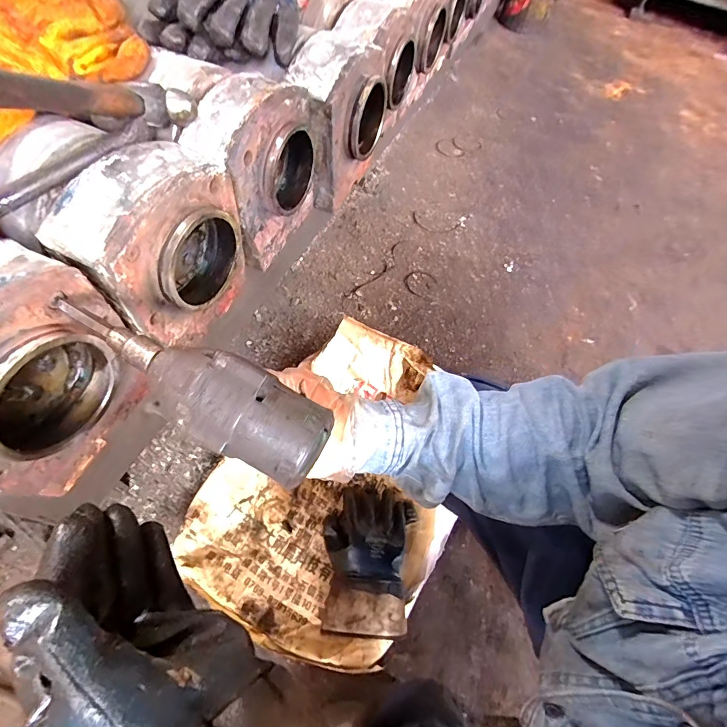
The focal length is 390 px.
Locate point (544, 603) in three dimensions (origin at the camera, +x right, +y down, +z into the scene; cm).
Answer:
(18.4, 24.3, 40.1)

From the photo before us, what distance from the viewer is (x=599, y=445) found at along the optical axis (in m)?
0.313

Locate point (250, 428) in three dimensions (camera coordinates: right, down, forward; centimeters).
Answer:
(-6.9, 4.0, 24.0)

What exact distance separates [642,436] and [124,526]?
383mm

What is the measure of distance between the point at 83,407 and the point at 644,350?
4.211ft

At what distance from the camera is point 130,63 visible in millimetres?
403

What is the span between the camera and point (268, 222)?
0.498m

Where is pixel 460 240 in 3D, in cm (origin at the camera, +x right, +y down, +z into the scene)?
(31.7, -40.1, 128.9)

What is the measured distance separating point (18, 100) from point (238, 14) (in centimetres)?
28.8

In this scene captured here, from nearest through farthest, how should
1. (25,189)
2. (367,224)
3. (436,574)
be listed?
1. (25,189)
2. (436,574)
3. (367,224)

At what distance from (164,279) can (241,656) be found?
0.293 meters

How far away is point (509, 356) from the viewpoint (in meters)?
1.024

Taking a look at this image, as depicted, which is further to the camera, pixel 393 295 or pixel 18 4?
pixel 393 295

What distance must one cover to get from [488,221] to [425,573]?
3.729 ft

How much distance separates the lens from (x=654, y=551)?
266 millimetres

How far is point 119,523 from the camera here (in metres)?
0.281

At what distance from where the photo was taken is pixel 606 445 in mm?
308

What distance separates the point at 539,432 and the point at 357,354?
1.975 feet

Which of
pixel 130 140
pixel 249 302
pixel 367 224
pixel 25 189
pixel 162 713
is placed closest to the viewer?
pixel 162 713

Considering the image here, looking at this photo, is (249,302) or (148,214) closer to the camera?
(148,214)

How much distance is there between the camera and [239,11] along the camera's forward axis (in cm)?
43.0

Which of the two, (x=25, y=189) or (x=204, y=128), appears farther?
(x=204, y=128)

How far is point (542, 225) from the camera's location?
1.401m
